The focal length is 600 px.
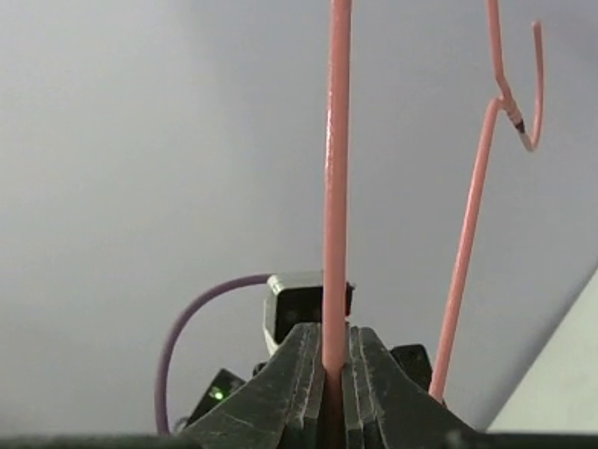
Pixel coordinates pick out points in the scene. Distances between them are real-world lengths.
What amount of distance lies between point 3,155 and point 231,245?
12.87 inches

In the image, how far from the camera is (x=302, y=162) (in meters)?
0.84

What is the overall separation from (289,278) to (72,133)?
559 mm

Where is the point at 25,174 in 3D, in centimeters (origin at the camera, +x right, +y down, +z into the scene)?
(-36.7, -6.6, 83.2)

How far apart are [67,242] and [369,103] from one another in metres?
0.46

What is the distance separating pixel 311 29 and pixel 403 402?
813mm

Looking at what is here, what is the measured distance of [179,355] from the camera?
819 millimetres

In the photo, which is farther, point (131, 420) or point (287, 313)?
point (131, 420)

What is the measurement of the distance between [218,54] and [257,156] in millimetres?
149

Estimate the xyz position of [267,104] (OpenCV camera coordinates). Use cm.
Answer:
(-4.2, -16.4, 84.1)

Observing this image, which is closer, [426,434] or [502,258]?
[426,434]

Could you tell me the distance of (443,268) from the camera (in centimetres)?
83.9

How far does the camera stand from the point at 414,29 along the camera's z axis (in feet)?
2.79

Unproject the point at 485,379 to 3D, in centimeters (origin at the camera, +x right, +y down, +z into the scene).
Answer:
(26.8, 22.2, 83.6)

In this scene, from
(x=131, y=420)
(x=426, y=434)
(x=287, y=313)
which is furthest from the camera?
(x=131, y=420)

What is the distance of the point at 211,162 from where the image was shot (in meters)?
0.84

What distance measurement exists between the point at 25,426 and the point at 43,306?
166mm

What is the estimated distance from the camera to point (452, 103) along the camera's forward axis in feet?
2.78

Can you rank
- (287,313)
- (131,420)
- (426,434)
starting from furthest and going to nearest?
(131,420) > (287,313) > (426,434)

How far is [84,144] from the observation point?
83.5 centimetres

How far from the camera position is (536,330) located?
2.751 ft

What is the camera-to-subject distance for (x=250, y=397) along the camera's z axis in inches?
3.64

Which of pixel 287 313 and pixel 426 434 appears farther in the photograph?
pixel 287 313
